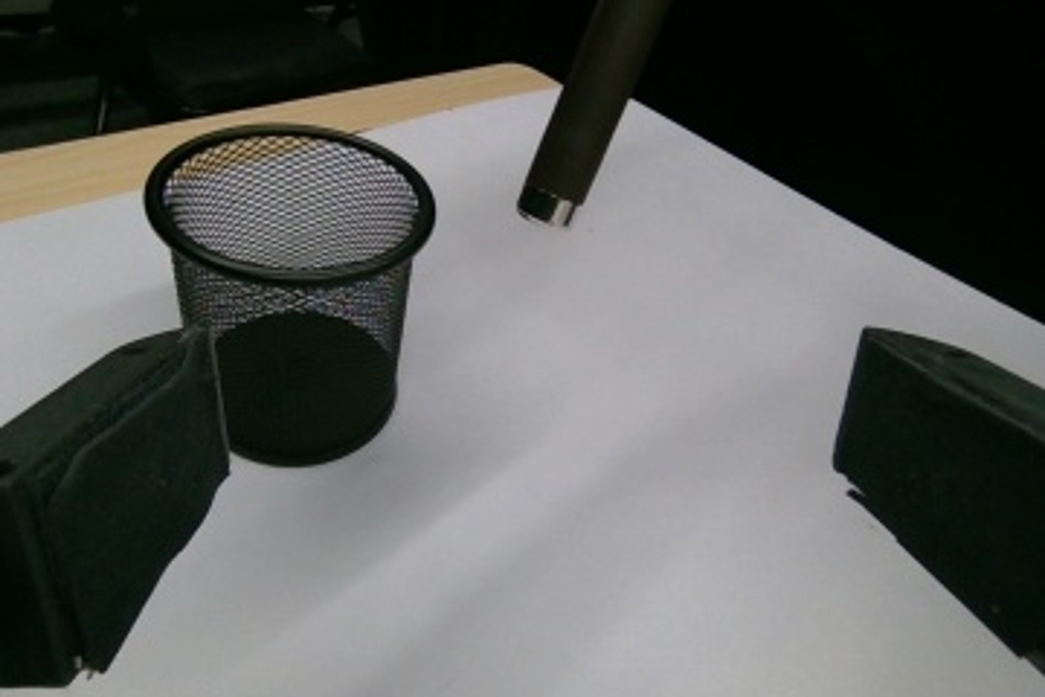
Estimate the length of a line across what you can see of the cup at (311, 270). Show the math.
Actual span ~ 12.4 cm
Edge pixels: (264, 127), (367, 438)
Span in pixels = sqrt((367 - 264)**2 + (438 - 127)**2) = 328 px
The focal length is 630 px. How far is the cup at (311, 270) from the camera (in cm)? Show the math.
Depth = focal length * actual span / span in pixels = 630 * 12.4 / 328 = 23.8 cm
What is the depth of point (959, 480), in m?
0.07
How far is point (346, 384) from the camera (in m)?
0.23
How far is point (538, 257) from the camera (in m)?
0.38
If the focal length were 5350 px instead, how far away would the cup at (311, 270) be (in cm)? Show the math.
Depth = focal length * actual span / span in pixels = 5350 * 12.4 / 328 = 202.3 cm
